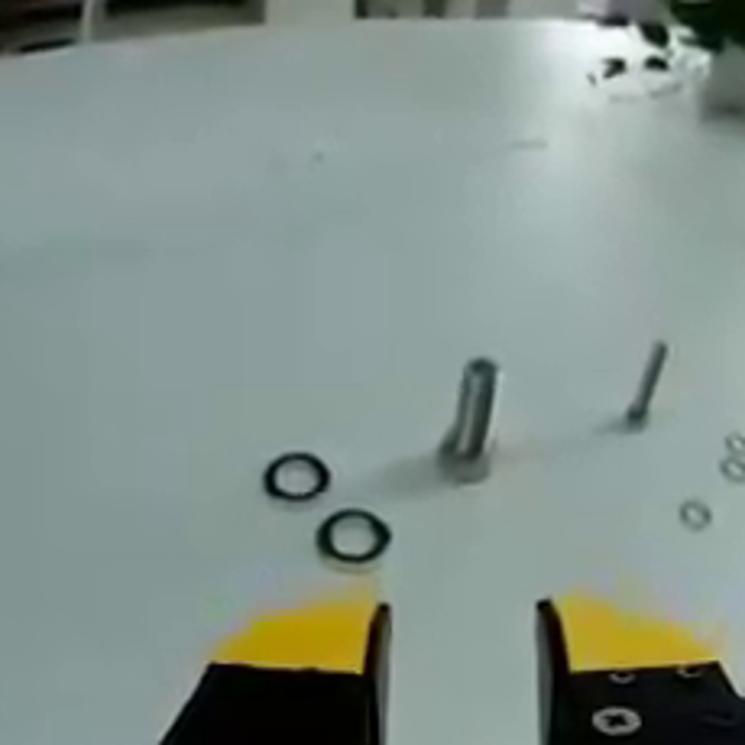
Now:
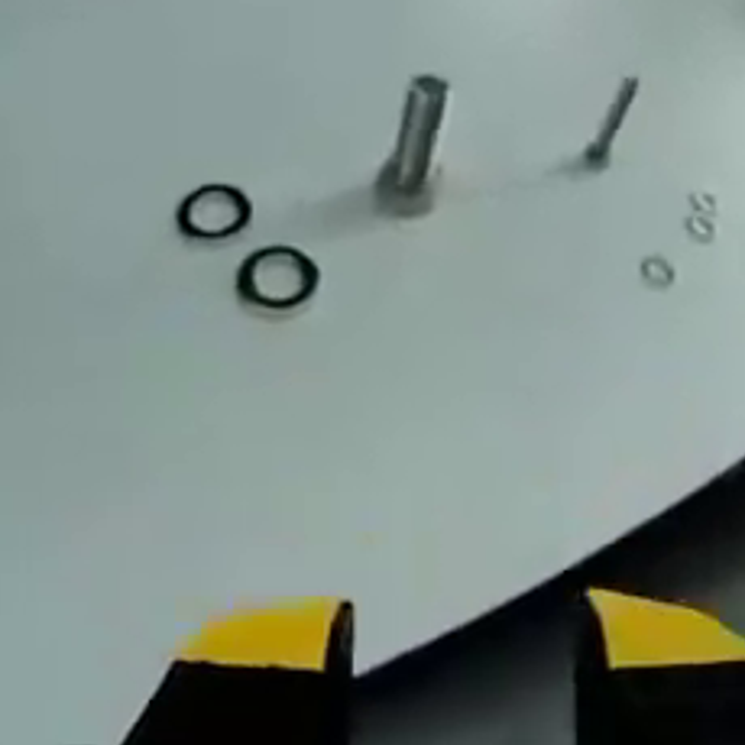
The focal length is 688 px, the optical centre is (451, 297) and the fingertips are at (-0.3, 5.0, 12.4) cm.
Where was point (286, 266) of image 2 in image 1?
[361, 527]
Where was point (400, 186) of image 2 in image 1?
[459, 455]
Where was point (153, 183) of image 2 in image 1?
[239, 448]
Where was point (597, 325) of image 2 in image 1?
[642, 570]
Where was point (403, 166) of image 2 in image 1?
[462, 439]
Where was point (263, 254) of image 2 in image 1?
[340, 516]
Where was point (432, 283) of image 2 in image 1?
[492, 542]
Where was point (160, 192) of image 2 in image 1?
[246, 458]
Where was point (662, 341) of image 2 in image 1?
[703, 579]
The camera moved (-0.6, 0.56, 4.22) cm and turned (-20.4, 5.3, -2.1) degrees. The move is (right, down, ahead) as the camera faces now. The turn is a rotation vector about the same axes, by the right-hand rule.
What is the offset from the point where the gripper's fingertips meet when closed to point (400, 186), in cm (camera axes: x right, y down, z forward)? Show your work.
Same point in image 1: (459, 455)
Lens distortion: too large to triangulate
Estimated depth ≈ 31.9 cm
Right of the camera = (x - centre x) · depth / focal length = (400 - 451) · 31.9 / 688 = -2.4 cm
Down from the camera = (y - centre y) · depth / focal length = (186 - 297) · 31.9 / 688 = -5.1 cm
Offset = (right, down, depth) - fingertips = (-2.4, -5.1, 31.9) - (-0.3, 5.0, 12.4) = (-2.1, -10.1, 19.5) cm
Is that point where the fingertips would close? no
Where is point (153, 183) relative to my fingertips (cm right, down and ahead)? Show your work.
Same point in image 1: (239, 448)
Lens distortion: too large to triangulate
Estimated depth ≈ 30.8 cm
Right of the camera ≈ -14.4 cm
Down from the camera ≈ -5.5 cm
Offset = (right, down, depth) - fingertips = (-14.4, -5.5, 30.8) - (-0.3, 5.0, 12.4) = (-14.1, -10.5, 18.4) cm
Is that point where the fingertips would close? no
